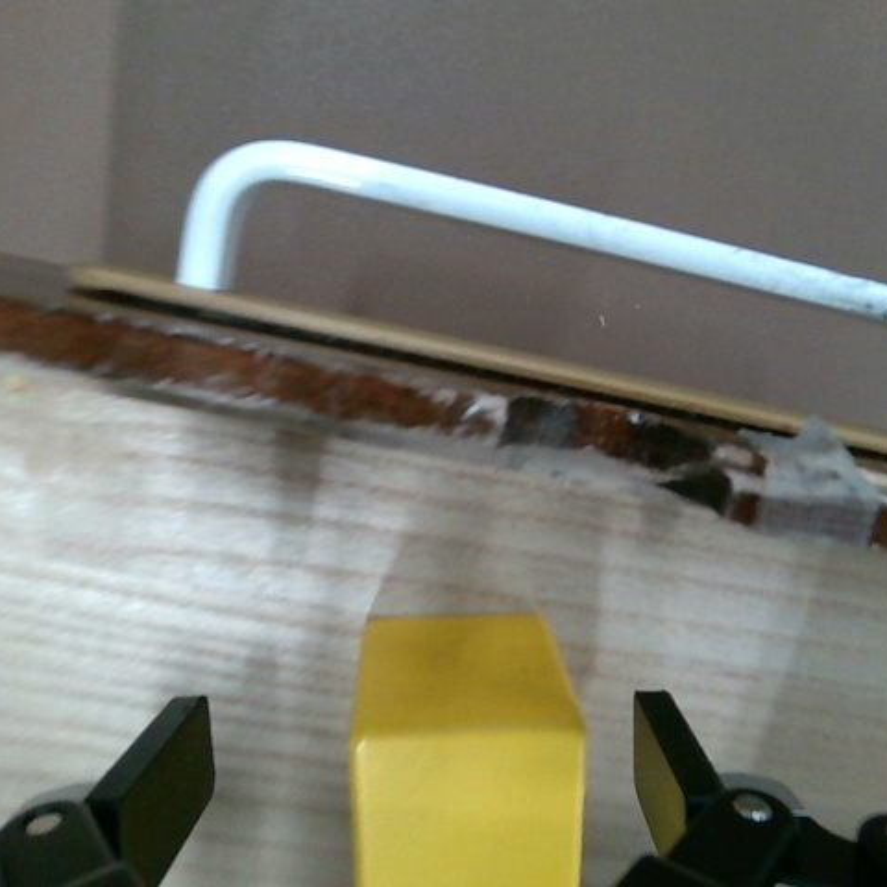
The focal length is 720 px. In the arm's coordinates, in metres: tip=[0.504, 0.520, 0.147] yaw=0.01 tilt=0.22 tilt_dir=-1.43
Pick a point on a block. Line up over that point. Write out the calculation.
Block: at (468, 749)
Where the gripper would land: (425, 706)
Gap right in the picture ≈ 0.009 m
Gap up in the picture ≈ 0.009 m, after correcting for the viewing angle (in raw pixels, the point is below the landing spot)
Picture right, in the arm's axes = (cos(yaw), sin(yaw)) = (cos(0.01), sin(0.01)) = (1.000, 0.010)
Picture up, in the arm's axes = (-sin(yaw), cos(yaw)) = (-0.010, 1.000)
Move = gap right × picture right + gap up × picture up = 0.009 × (1.000, 0.010) + 0.009 × (-0.010, 1.000) = (0.009, 0.009) m
New position = tip + move = (0.504, 0.520) + (0.009, 0.009) = (0.513, 0.529) m
Distance to move = √(0.009² + 0.009²) = 0.013 m
Lined up already (within 0.02 m)? 0.013 < 0.02, so yes
